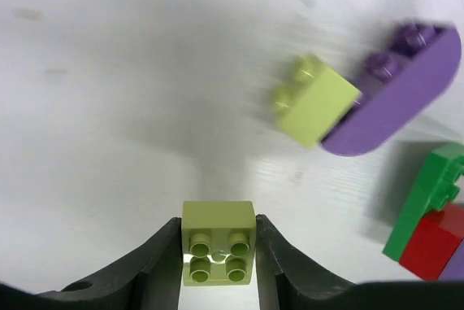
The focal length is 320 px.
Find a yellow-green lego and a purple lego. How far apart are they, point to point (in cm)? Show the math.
Yellow-green lego: at (218, 228), depth ≈ 12.6 cm
Purple lego: at (405, 76), depth ≈ 12.3 cm
Gap across the image ≈ 9.3 cm
Depth gap = 12.6 − 12.3 = 0.3 cm
Straight-line distance = √(gap across the image² + depth gap²) = √(9.3² + 0.3²) = 9.3 cm
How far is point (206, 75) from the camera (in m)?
0.16
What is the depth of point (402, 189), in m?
0.18
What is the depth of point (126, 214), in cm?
20.4
